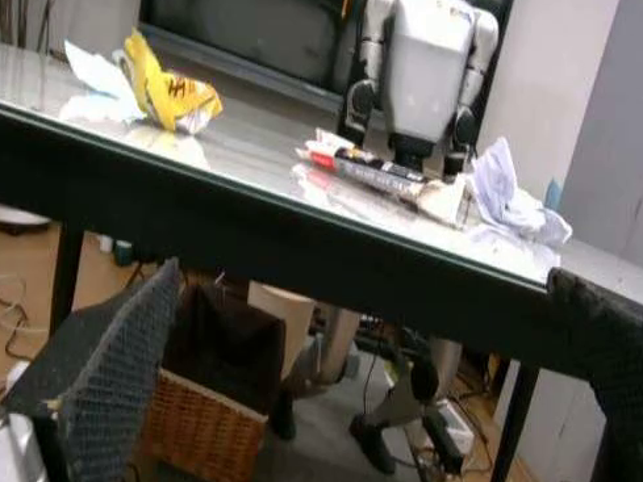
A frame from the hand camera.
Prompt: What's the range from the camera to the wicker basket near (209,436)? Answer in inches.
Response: Approx. 38.7 in.

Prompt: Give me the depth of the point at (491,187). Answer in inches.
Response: Approx. 23.1 in.

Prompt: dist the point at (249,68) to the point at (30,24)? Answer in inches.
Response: Approx. 46.3 in.

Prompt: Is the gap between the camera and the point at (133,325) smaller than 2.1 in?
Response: No.

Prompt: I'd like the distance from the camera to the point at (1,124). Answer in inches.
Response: Approx. 9.6 in.

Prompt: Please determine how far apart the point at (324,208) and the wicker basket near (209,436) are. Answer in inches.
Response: Approx. 33.2 in.

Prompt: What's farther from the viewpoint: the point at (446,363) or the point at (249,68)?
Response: The point at (249,68).

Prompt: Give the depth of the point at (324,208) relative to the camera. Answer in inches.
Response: Approx. 10.6 in.

